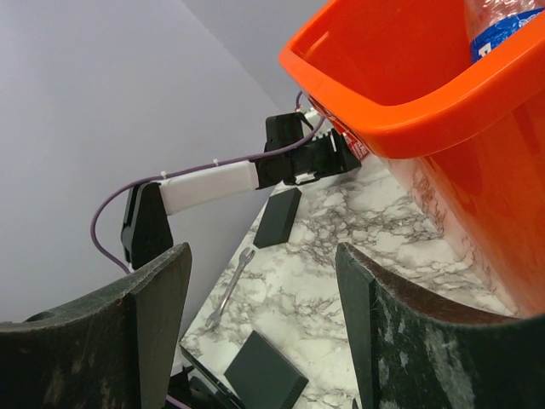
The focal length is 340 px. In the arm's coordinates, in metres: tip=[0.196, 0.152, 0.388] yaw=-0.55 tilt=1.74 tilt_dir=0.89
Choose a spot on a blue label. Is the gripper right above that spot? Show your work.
Blue label: at (496, 33)
Spot straight below the gripper: below the picture
Gap right in the picture: about 0.168 m
Gap up in the picture: about 0.162 m
Picture right, in the arm's axes = (cos(yaw), sin(yaw)) = (cos(-0.55), sin(-0.55)) = (0.853, -0.523)
Picture up, in the arm's axes = (-sin(yaw), cos(yaw)) = (0.523, 0.853)
Move = gap right * picture right + gap up * picture up = 0.168 * (0.853, -0.523) + 0.162 * (0.523, 0.853) = (0.228, 0.050) m
Target = tip + move = (0.196, 0.152) + (0.228, 0.050) = (0.424, 0.202) m
Length of the move = sqrt(0.228^2 + 0.050^2) = 0.233 m
Lined up (within 0.02 m)? 0.233 >= 0.02, so no
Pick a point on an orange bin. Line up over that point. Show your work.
Orange bin: at (455, 127)
Spot straight below the gripper: below the picture
Gap right in the picture: about 0.092 m
Gap up in the picture: about 0.018 m
Picture right, in the arm's axes = (cos(yaw), sin(yaw)) = (cos(-0.55), sin(-0.55)) = (0.853, -0.523)
Picture up, in the arm's axes = (-sin(yaw), cos(yaw)) = (0.523, 0.853)
Move = gap right * picture right + gap up * picture up = 0.092 * (0.853, -0.523) + 0.018 * (0.523, 0.853) = (0.088, -0.033) m
Target = tip + move = (0.196, 0.152) + (0.088, -0.033) = (0.284, 0.119) m
Length of the move = sqrt(0.088^2 + (-0.033)^2) = 0.094 m
Lined up to begin with (within 0.02 m)? 0.094 >= 0.02, so no
